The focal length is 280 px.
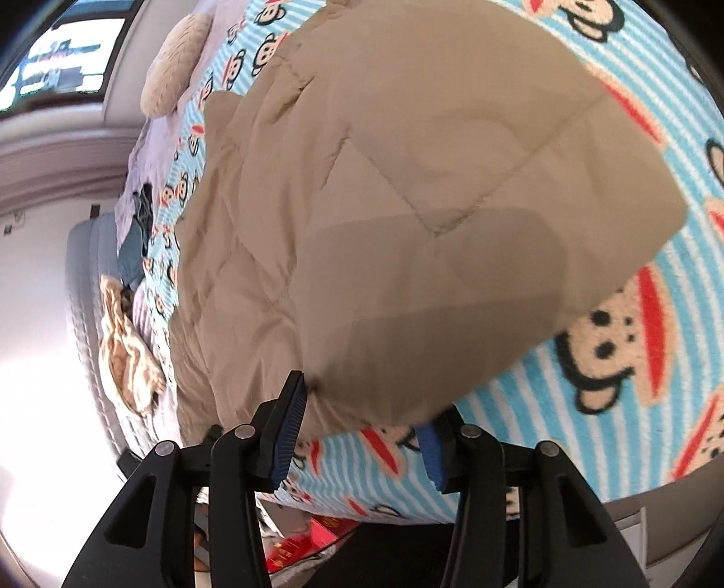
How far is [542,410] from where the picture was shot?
0.094m

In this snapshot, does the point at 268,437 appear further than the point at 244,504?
Yes

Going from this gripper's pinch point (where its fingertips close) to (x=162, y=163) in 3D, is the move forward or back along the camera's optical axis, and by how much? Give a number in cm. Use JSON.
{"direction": "forward", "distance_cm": 48.3}

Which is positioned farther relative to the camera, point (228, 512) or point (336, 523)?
point (336, 523)

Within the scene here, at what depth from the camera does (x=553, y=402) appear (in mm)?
91

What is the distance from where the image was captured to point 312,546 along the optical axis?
108.6 centimetres

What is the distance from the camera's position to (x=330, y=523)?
99.1 centimetres

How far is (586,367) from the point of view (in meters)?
0.081

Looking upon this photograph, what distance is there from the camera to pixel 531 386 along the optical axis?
0.097 metres

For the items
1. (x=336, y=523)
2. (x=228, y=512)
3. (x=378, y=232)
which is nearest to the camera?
(x=228, y=512)

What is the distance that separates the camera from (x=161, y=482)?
45 mm

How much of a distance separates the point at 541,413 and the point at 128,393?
3.998 ft

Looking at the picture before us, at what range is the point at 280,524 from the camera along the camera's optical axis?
3.120 feet

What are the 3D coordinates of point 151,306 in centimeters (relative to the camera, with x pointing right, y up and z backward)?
(-73.7, 0.8, -81.1)

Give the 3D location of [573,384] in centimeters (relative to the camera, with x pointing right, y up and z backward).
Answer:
(9.0, -3.1, -8.5)

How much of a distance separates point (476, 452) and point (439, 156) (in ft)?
0.293

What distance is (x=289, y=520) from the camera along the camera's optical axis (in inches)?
38.98

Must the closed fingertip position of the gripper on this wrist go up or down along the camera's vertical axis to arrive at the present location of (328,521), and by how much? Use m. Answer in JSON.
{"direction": "down", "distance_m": 0.946}

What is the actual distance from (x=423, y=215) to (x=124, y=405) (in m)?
1.189

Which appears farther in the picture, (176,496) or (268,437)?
(268,437)

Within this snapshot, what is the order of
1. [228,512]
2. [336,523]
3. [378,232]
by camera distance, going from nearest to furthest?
[228,512]
[378,232]
[336,523]

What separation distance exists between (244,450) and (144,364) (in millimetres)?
1078

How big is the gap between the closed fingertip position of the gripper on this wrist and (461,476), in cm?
7.6

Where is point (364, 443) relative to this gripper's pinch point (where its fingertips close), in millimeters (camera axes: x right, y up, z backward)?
(5, -47, -28)

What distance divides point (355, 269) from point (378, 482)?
0.140 meters

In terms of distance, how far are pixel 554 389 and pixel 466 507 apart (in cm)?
7.6

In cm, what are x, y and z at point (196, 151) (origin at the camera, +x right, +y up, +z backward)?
(-28.3, 28.0, -37.9)
